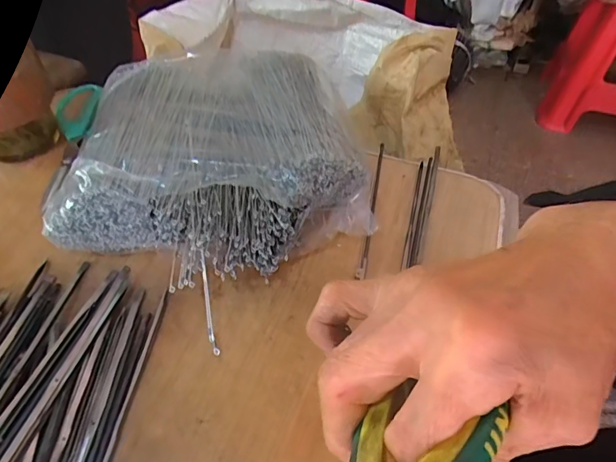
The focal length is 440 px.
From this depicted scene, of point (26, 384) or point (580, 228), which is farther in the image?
point (26, 384)

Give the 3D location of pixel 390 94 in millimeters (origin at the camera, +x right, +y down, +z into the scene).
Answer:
(82, -136, 437)

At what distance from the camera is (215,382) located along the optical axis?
0.871 feet

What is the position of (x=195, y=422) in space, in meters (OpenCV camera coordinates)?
(-0.064, 0.109, 0.250)

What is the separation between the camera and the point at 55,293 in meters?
0.305

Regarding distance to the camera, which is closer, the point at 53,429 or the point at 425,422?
the point at 425,422

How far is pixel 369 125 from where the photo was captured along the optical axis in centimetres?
47.9

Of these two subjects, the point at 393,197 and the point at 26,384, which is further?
the point at 393,197

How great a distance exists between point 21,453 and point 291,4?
1.542 ft

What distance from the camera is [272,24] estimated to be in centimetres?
50.3

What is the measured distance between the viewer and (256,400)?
0.259 meters

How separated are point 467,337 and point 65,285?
281mm

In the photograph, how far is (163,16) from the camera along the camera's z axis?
47.2 cm

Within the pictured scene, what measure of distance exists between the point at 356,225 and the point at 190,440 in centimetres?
17.8

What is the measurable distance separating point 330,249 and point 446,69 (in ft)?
0.783

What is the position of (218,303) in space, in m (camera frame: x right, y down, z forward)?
(-0.061, 0.050, 0.302)

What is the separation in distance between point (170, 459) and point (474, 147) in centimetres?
142.1

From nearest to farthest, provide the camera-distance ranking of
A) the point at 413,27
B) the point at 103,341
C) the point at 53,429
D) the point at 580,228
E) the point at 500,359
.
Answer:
the point at 500,359, the point at 580,228, the point at 53,429, the point at 103,341, the point at 413,27

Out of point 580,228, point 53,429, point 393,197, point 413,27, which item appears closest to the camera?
point 580,228

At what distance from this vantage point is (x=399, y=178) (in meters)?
0.392

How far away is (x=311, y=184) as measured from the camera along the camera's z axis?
1.002 feet

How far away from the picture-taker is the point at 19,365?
25.9cm

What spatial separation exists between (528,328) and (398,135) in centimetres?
32.6
